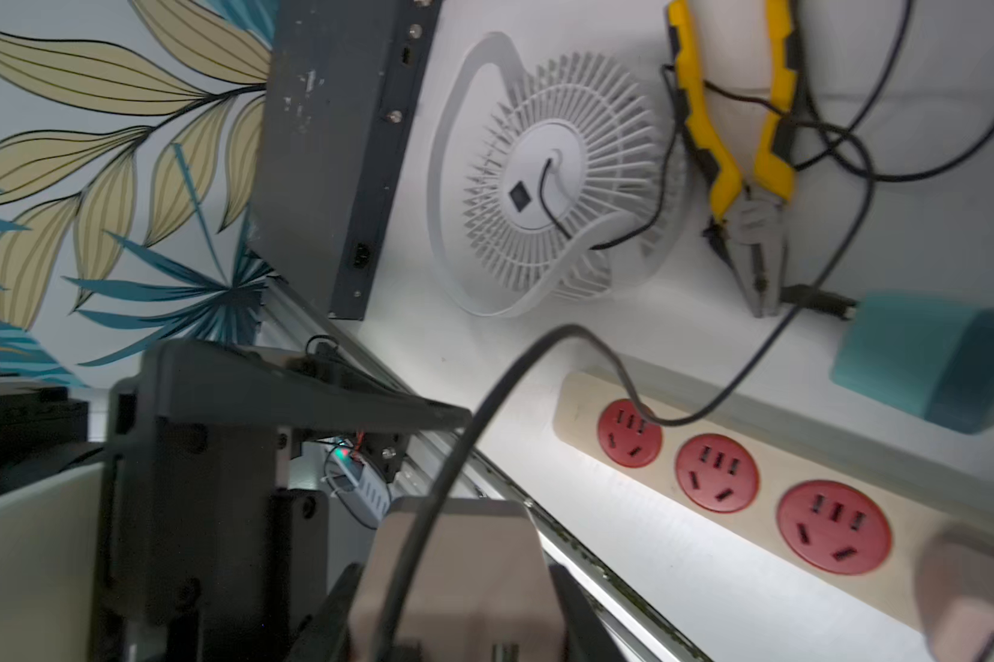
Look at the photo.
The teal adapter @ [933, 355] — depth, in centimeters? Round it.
15 centimeters
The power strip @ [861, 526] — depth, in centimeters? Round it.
17 centimeters
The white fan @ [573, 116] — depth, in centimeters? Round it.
22 centimeters
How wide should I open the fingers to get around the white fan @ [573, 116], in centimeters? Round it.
16 centimeters
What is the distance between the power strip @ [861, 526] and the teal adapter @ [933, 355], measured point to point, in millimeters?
70 millimeters
